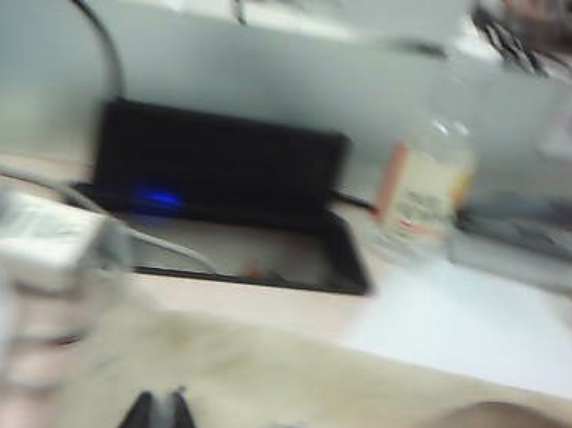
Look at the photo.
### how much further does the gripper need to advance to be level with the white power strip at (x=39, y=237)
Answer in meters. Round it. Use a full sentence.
Only counting the approach direction, the white power strip at (x=39, y=237) is forward of the fingertip plane by 0.32 m.

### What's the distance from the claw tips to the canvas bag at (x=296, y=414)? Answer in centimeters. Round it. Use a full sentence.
The canvas bag at (x=296, y=414) lies roughly 34 cm from the fingertips.

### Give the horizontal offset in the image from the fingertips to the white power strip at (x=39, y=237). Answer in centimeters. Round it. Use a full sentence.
The lateral move that lines the hand up with the white power strip at (x=39, y=237) is 12 cm left.

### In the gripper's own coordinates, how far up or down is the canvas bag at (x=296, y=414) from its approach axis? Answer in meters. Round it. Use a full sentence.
The up/down offset of the canvas bag at (x=296, y=414) from the tool axis, in the gripper's frame, is 0.27 m down.

